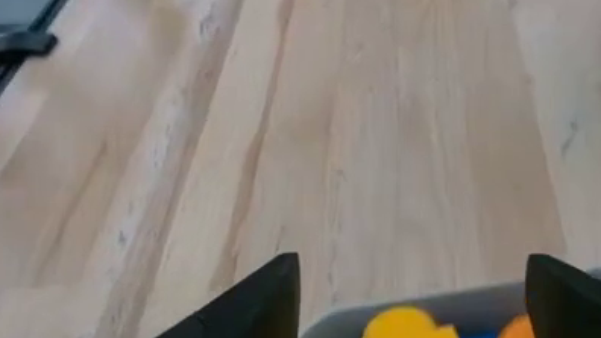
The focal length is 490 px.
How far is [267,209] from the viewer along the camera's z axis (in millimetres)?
306

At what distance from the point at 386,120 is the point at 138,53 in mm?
226

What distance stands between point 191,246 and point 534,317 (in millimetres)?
235

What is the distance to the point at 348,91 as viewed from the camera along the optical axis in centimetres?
36.0

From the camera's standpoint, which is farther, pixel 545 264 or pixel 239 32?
pixel 239 32

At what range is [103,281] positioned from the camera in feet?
0.97

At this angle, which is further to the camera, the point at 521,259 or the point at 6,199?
the point at 6,199

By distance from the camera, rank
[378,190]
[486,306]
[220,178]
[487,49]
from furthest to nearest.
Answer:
[487,49] > [220,178] > [378,190] > [486,306]

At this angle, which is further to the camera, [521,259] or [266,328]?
[521,259]

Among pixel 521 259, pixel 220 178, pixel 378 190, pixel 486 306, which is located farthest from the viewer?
pixel 220 178

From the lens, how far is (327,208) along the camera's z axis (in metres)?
0.30

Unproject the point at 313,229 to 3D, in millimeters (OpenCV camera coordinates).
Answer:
(9, 36, 290)

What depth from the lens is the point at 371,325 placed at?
155 millimetres

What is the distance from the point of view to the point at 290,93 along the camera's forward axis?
0.37m

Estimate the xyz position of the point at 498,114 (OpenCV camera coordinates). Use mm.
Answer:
(134, -37, 318)

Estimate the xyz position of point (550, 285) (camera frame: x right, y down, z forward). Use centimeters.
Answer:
(4.7, 2.2, 8.6)

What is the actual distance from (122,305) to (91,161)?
0.399 feet

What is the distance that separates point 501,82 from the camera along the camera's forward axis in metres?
0.34

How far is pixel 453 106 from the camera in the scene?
1.084 ft

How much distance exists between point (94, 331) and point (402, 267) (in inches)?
6.67

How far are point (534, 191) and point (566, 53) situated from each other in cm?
13.4

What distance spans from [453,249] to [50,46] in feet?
1.27

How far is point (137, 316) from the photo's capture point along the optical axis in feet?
0.91
